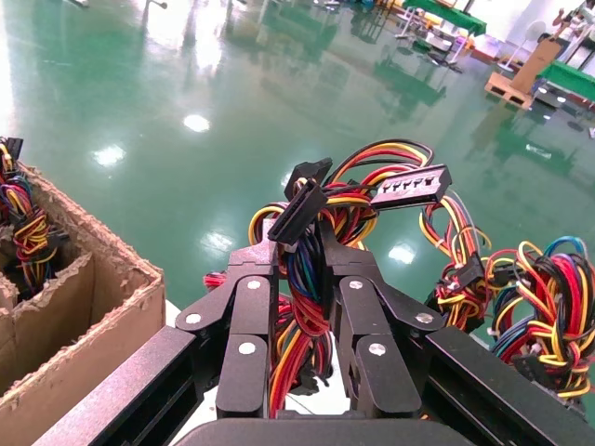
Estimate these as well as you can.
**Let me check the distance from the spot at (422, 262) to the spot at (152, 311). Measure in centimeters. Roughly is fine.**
Around 188 cm, point to point.

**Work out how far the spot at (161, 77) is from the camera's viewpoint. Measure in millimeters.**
The camera is 2737 mm from the spot at (161, 77).

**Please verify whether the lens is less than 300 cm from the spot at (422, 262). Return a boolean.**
True

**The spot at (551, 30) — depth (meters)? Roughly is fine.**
That's 4.83 m.

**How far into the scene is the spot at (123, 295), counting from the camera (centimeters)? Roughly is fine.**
Roughly 39 cm.

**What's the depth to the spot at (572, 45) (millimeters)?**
4588 mm or so.

